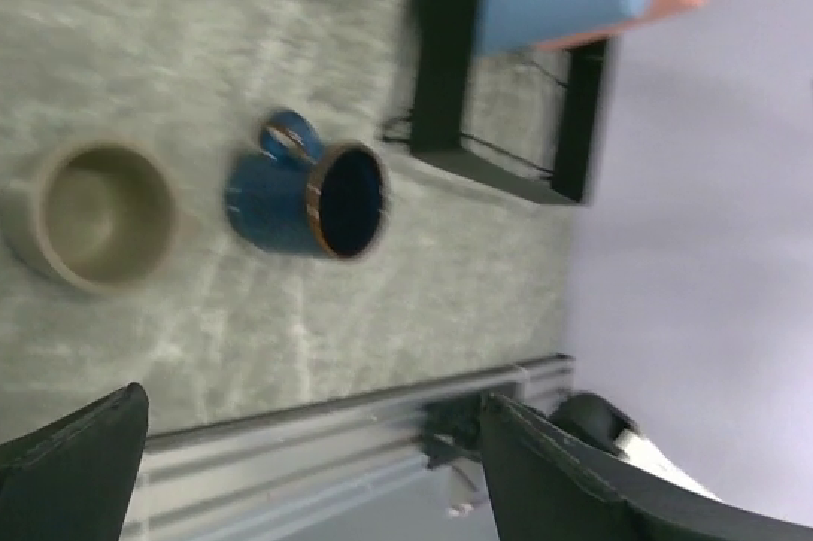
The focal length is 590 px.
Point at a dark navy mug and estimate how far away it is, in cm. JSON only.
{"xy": [305, 197], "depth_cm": 29.4}
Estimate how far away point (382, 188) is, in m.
0.332
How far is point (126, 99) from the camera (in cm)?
29.0
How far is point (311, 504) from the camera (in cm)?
45.7
